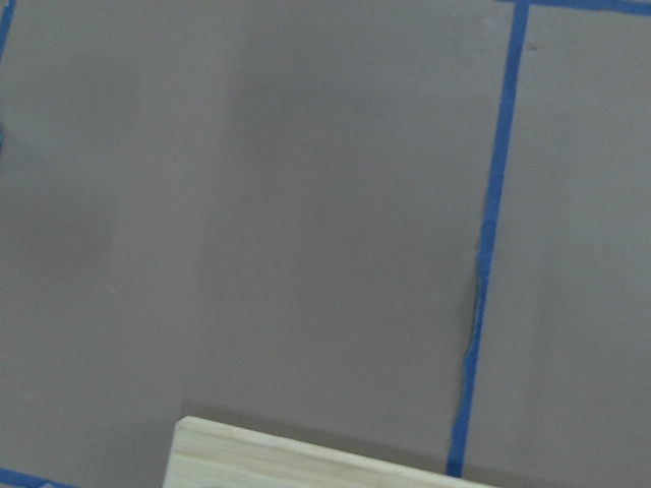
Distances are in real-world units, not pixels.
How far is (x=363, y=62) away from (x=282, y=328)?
20.0cm

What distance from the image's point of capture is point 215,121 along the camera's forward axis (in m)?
0.349

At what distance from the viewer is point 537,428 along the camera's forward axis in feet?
0.988

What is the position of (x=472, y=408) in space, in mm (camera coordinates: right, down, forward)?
(95, 108, 307)

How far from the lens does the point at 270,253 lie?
0.334 m

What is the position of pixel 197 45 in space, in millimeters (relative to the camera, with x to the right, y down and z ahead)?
(-98, -150, 357)

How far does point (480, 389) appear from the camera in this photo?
1.010ft

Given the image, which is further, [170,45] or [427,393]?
[170,45]

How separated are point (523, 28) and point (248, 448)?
343 millimetres

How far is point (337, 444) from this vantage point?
31.5cm

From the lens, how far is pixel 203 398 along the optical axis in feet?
1.077

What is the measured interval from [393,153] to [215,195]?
0.433ft

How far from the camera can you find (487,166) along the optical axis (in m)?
0.322

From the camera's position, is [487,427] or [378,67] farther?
[378,67]

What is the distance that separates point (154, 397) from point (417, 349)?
0.187 metres

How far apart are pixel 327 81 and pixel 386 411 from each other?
23.5 centimetres

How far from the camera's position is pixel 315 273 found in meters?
0.329

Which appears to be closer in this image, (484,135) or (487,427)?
(487,427)

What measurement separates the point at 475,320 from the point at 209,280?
0.187 m

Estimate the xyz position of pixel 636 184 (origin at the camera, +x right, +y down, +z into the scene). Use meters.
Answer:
(0.205, -0.038, 0.310)

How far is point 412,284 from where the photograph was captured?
0.321 m
